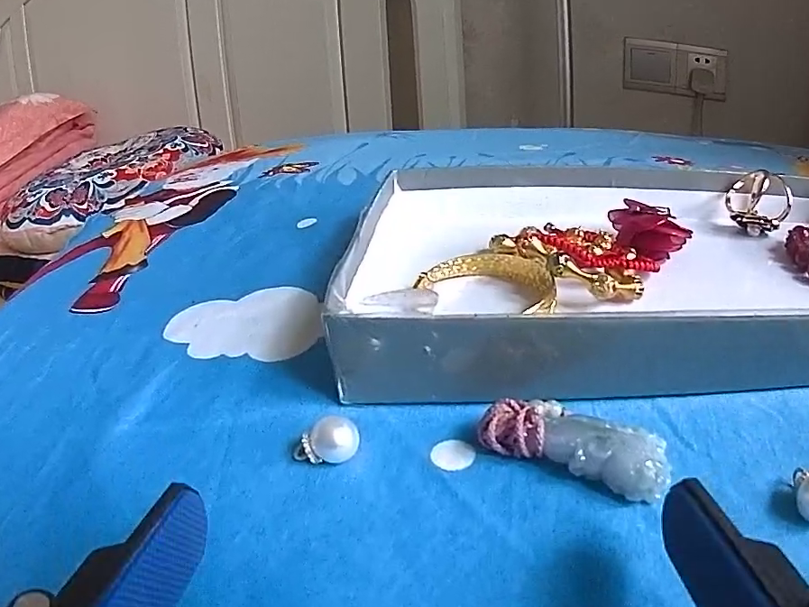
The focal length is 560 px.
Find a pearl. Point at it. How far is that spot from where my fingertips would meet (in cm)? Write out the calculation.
Where the fingertips would meet: pixel (433, 478), depth: about 13.1 cm
Pearl: pixel (334, 437), depth: about 15.1 cm
Ahead = object depth - fingertip depth = 15.1 - 13.1 = 2.0 cm
Right of the fingertips: about -2.8 cm
Down from the fingertips: about -0.6 cm
Distance = sqrt(ahead^2 + right^2 + down^2) = sqrt(2.0^2 + (-2.8)^2 + (-0.6)^2) = 3.5 cm
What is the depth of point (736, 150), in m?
0.491
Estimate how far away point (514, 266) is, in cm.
23.5
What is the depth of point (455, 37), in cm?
78.0
